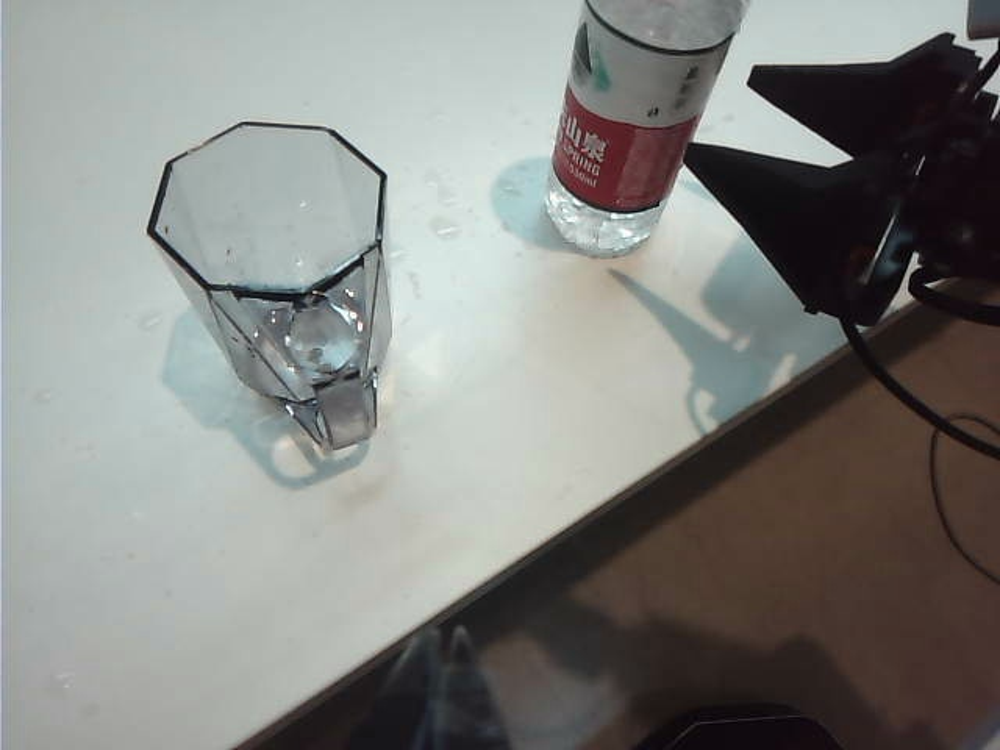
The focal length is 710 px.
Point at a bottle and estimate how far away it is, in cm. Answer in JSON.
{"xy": [647, 55], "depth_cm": 27.8}
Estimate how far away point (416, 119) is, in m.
0.425
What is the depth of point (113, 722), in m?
0.257
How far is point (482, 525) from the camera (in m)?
0.306
